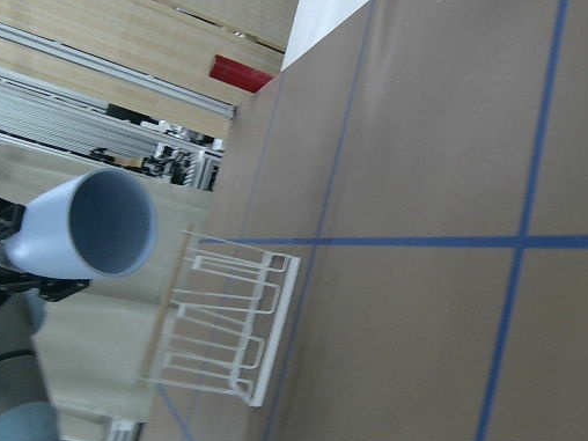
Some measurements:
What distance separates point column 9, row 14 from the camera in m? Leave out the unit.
1.761
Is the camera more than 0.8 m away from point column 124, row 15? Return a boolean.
true
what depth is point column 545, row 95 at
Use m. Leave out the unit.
0.437
